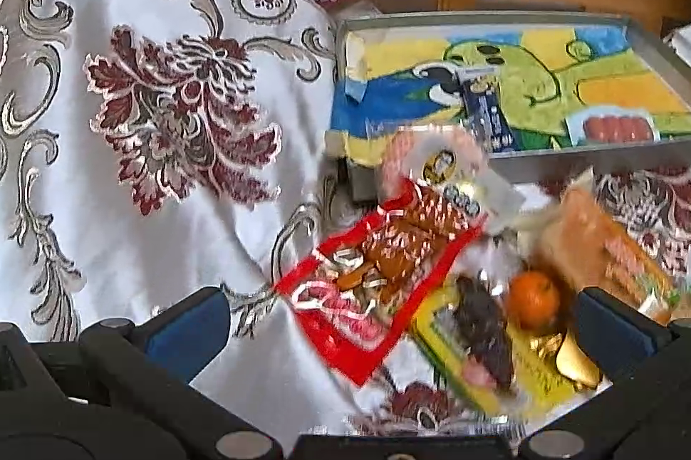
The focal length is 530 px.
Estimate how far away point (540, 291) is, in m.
0.319
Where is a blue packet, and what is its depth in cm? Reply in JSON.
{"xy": [485, 108], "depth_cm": 47.0}
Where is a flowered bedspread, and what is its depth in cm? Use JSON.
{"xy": [40, 115], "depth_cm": 30.3}
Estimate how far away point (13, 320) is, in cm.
22.4
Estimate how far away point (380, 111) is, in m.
0.482
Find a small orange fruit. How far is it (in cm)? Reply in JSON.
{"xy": [533, 298], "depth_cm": 31.8}
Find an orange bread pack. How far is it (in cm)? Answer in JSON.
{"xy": [617, 251], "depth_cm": 29.8}
